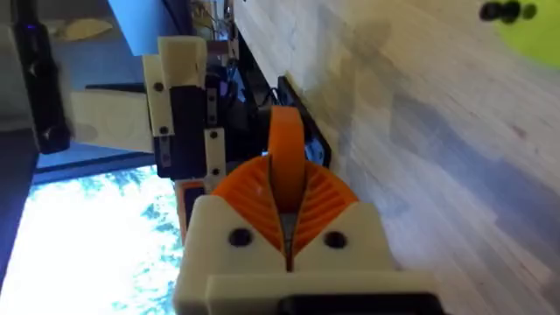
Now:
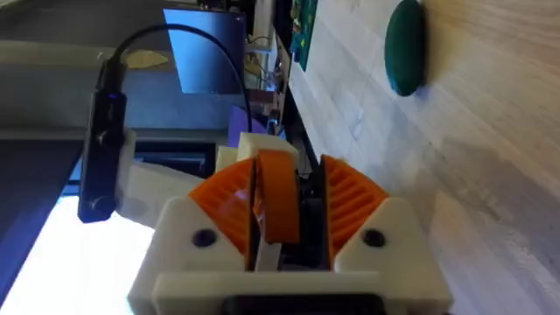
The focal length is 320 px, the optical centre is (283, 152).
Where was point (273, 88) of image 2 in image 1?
[226, 36]
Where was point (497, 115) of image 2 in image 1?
out of view
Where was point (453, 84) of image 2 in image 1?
out of view
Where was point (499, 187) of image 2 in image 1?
[391, 38]
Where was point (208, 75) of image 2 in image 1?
[156, 32]
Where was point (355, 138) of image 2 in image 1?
[293, 47]
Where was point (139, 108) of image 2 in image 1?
[92, 82]
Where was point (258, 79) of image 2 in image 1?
[210, 31]
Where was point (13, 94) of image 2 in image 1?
out of view
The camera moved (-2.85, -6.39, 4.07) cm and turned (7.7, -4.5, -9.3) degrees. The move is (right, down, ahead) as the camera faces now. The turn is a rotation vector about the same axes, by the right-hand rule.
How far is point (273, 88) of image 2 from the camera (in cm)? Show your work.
Match in image 1: (226, 36)
Lens distortion: small
Without the rotation = (226, 36) rotated by (-7.7, 4.5, 9.3) degrees = (268, 78)
Disparity in y = 78 - 88 = -10 px
Pixels from centre = 78 - 152 = -74 px
Depth = (focal length * move down - pixels from centre * move ahead) / disparity = (320 * (-6.39) - (-74) * 4.07) / (-10) = (-2044.8 - (-301.18)) / (-10) = -1743.62 / (-10) = 174.4 cm
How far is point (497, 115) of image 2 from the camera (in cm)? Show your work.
Match in image 1: out of view, so can't triangulate
Depth ≈ 21.6 cm
